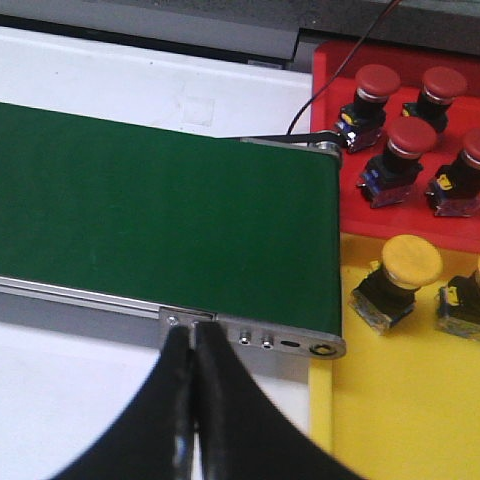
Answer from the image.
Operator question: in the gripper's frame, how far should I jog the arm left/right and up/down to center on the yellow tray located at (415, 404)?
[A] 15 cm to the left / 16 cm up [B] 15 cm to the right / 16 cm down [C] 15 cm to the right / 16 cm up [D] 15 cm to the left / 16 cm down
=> [B]
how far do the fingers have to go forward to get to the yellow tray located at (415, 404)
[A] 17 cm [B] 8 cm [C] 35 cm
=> [A]
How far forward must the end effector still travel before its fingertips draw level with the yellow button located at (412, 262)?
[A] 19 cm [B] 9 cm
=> [A]
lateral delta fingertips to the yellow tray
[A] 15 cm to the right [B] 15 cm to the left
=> [A]
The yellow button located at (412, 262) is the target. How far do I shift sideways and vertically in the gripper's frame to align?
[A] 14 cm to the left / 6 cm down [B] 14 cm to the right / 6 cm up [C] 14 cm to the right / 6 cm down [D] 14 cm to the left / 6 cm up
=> [C]
